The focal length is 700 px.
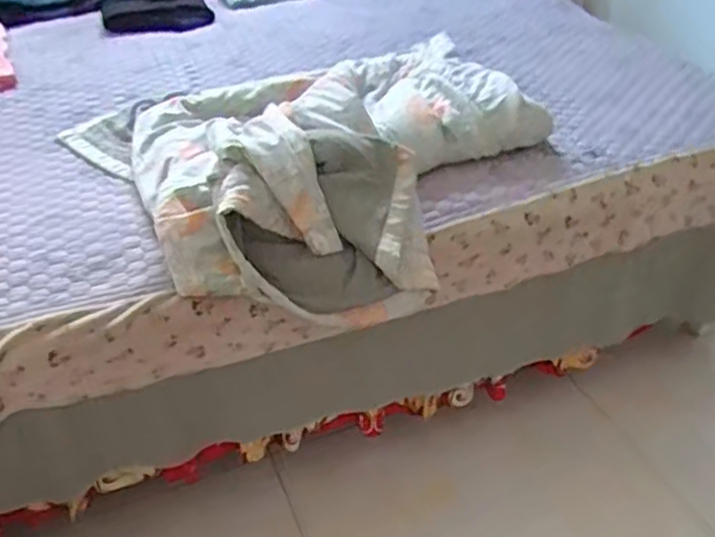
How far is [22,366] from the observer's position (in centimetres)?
107.4

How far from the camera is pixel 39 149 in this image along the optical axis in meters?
1.527

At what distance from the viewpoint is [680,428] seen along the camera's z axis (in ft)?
6.857

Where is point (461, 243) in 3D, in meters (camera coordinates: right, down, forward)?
(0.193, -0.047, 1.295)

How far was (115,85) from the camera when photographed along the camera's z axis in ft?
5.299

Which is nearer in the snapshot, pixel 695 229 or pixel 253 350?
pixel 253 350

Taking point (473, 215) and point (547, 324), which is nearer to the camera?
point (473, 215)

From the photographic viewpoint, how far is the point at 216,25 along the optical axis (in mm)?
1837

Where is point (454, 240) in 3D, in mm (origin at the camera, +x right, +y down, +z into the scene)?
(179, -51, 1287)

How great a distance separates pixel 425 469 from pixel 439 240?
53.5cm

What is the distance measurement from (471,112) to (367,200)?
1.170 ft

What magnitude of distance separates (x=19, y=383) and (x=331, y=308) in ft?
1.641

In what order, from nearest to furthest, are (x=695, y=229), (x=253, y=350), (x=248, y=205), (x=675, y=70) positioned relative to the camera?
(x=248, y=205)
(x=253, y=350)
(x=695, y=229)
(x=675, y=70)

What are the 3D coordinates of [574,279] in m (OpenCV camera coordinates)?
(0.455, 0.023, 1.475)

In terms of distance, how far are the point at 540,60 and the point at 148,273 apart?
110.6cm

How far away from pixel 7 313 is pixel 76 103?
701 millimetres

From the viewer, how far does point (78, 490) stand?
134.1 cm

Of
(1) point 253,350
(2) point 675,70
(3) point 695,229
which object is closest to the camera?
(1) point 253,350

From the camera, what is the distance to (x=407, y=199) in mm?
1189

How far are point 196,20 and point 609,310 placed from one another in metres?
1.278

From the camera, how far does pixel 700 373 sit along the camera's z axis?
6.653 ft

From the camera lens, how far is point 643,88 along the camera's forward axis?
5.381ft
